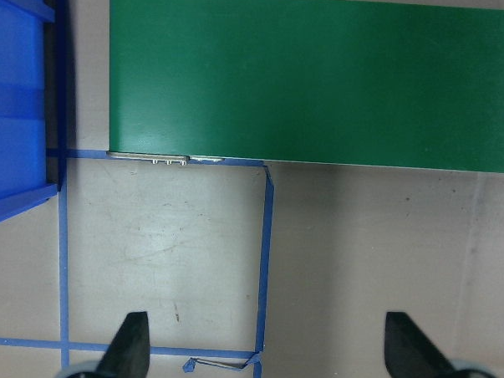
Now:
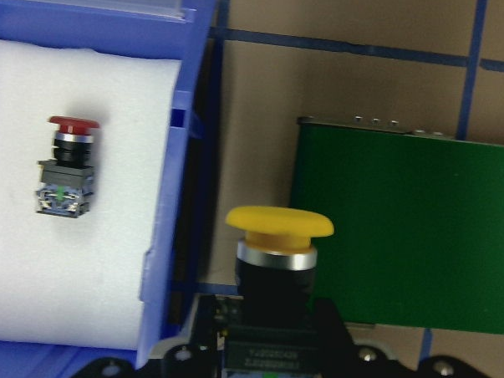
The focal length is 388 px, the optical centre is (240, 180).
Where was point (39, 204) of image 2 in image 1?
out of view
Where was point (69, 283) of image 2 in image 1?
out of view
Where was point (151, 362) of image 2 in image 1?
on the gripper
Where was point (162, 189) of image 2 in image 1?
out of view
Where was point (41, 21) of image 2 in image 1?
out of view
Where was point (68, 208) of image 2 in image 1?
out of view
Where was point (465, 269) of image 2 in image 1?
[262, 109]
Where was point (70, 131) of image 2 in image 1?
out of view
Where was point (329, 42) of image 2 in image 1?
out of view
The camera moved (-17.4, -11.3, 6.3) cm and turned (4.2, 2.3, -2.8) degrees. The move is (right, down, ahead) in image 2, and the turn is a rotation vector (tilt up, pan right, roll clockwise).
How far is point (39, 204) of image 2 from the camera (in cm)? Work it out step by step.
In image 1: out of view, so can't triangulate
Depth ≈ 30.5 cm
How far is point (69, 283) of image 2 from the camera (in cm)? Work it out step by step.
In image 1: out of view, so can't triangulate
Depth ≈ 33.7 cm
